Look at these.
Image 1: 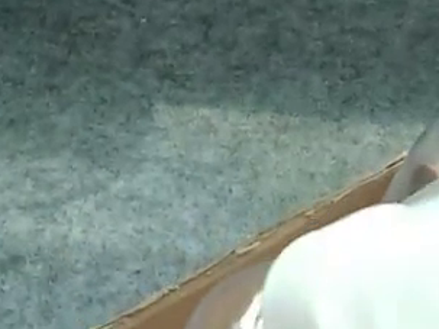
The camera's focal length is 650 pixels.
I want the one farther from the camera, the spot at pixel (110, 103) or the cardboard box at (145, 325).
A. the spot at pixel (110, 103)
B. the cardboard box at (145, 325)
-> A
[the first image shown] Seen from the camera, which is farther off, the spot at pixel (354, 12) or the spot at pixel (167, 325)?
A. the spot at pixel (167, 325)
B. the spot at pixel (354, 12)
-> B
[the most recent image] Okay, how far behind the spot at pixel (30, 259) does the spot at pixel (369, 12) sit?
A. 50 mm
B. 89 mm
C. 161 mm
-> B
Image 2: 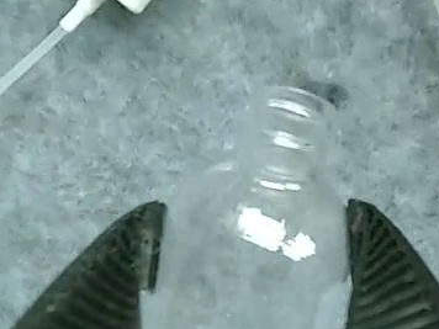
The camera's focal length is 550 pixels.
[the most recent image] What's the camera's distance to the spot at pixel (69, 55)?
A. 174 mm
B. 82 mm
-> A
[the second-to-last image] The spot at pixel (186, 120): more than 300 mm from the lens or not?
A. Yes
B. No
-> B
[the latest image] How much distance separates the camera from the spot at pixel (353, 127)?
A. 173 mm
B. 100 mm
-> A
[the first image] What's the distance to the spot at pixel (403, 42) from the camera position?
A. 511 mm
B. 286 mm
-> B
